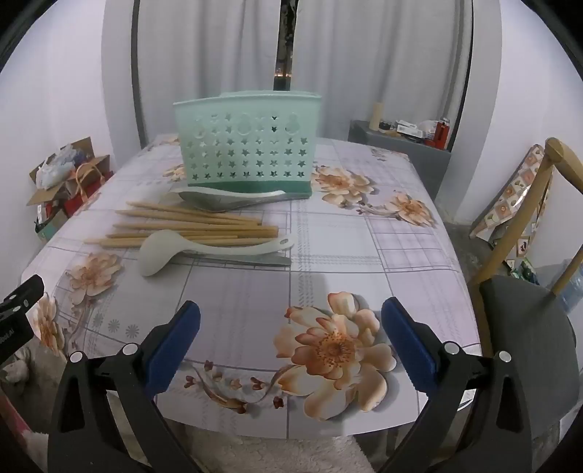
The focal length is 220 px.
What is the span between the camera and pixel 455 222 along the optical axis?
1.189 m

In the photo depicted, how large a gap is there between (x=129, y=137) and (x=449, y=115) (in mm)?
2081

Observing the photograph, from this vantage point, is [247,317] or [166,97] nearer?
[247,317]

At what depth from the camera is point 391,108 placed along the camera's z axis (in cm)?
113.0

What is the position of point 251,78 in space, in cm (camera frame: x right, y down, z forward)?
(-20.4, -88.8, 98.7)

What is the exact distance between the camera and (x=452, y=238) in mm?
1065

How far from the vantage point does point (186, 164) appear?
277 mm

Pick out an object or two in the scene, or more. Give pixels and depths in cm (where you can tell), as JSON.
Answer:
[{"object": "table", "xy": [364, 255], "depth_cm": 23.9}, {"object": "metal spoon", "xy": [208, 202], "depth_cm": 26.7}, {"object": "wooden chopsticks", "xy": [190, 226], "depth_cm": 25.7}, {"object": "wooden chair", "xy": [525, 291]}, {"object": "flat metal utensil", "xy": [251, 259], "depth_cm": 22.6}, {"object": "white ladle", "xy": [157, 255], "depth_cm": 19.7}]

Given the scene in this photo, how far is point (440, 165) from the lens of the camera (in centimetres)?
103.0

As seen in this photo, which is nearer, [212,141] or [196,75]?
[212,141]

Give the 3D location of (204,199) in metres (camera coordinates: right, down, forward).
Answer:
(-0.105, -0.051, 0.263)

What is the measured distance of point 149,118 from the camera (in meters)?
1.066

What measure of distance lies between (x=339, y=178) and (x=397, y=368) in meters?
0.315

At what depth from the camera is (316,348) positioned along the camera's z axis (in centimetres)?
15.8

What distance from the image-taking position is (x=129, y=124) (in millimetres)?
991

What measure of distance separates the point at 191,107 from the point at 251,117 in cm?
7.8

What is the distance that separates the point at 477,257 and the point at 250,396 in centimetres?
139.9

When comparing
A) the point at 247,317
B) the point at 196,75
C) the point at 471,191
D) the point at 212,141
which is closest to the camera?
the point at 247,317
